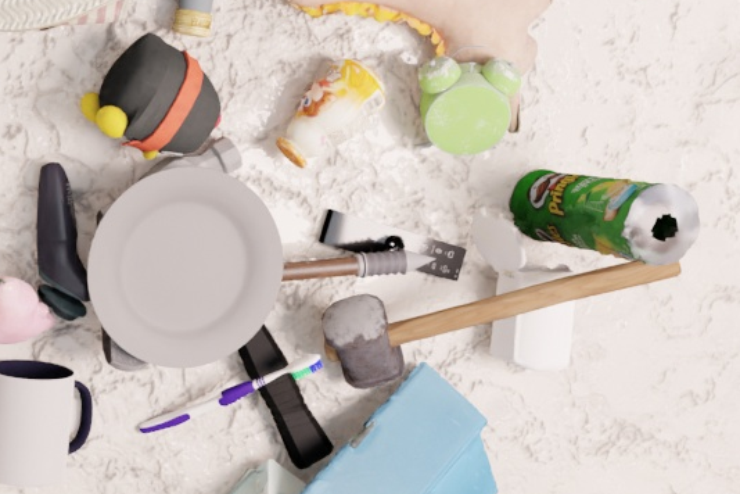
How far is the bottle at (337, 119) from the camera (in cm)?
117.7
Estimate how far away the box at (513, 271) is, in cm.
124.0
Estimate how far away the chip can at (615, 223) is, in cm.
117.1
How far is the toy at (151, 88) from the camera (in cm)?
112.4
